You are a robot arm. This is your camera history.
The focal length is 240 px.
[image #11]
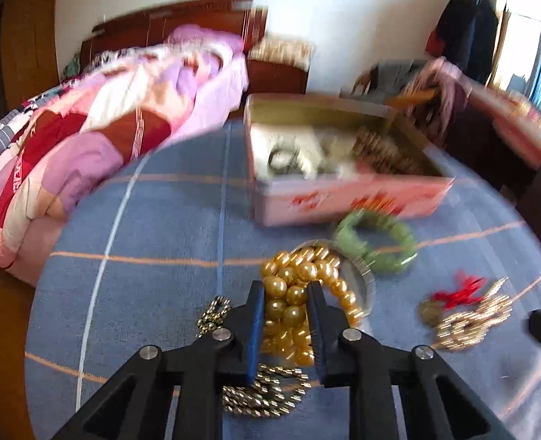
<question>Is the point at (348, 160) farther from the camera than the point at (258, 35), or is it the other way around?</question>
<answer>Of the point at (348, 160) and the point at (258, 35), the more distant from the viewpoint is the point at (258, 35).</answer>
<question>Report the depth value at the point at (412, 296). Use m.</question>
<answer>The distance between the lens and the point at (412, 296) is 0.153 m.</answer>
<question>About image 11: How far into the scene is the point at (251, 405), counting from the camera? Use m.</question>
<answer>The point at (251, 405) lies at roughly 0.098 m from the camera.</answer>
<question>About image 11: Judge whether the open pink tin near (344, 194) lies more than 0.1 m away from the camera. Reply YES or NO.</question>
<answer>YES.</answer>
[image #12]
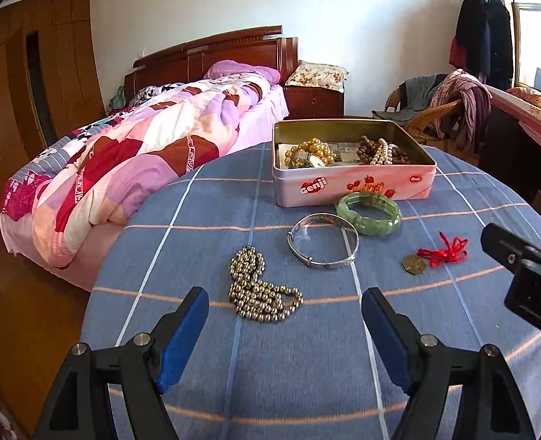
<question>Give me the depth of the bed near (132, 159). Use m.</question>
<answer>In camera coordinates, the bed near (132, 159) has a depth of 0.553 m.</answer>
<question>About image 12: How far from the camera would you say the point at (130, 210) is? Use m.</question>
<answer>Looking through the camera, the point at (130, 210) is about 0.507 m away.</answer>
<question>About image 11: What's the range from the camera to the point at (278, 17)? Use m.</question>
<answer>The point at (278, 17) sits 1.659 m from the camera.</answer>
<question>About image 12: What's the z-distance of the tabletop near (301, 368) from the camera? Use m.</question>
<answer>The picture puts the tabletop near (301, 368) at a depth of 0.132 m.</answer>
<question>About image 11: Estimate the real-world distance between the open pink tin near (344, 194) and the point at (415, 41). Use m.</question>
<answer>Straight-line distance, the open pink tin near (344, 194) to the point at (415, 41): 2.715 m.</answer>
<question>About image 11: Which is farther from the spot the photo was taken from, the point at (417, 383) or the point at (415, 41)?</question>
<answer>In terms of distance to the camera, between the point at (417, 383) and the point at (415, 41) the larger belongs to the point at (415, 41).</answer>
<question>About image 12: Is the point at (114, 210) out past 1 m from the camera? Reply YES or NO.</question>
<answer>NO.</answer>
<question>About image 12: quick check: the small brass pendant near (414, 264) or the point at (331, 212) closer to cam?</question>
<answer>Between the small brass pendant near (414, 264) and the point at (331, 212), the one more in the foreground is the small brass pendant near (414, 264).</answer>
